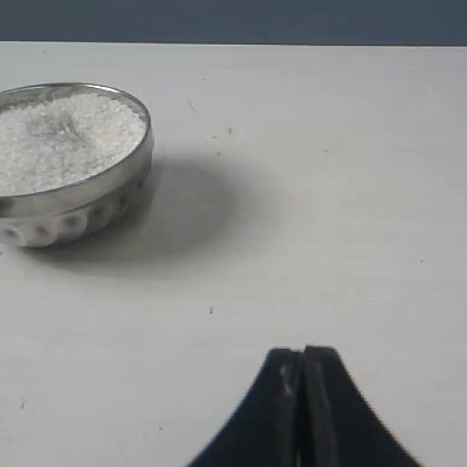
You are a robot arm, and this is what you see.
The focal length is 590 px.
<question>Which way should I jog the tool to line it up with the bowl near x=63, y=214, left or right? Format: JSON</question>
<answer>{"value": "left"}</answer>
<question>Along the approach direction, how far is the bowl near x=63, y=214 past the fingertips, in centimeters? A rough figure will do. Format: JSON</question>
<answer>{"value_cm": 23}</answer>
